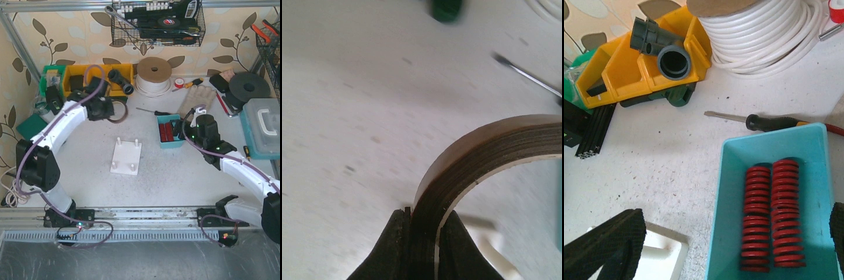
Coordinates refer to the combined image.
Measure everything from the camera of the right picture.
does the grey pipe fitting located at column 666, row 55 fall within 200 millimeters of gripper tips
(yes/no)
no
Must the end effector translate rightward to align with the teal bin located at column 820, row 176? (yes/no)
yes
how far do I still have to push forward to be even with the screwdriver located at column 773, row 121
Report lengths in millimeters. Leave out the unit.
203
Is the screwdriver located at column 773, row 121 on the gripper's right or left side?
right
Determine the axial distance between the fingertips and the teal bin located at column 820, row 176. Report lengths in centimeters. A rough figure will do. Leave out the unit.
14
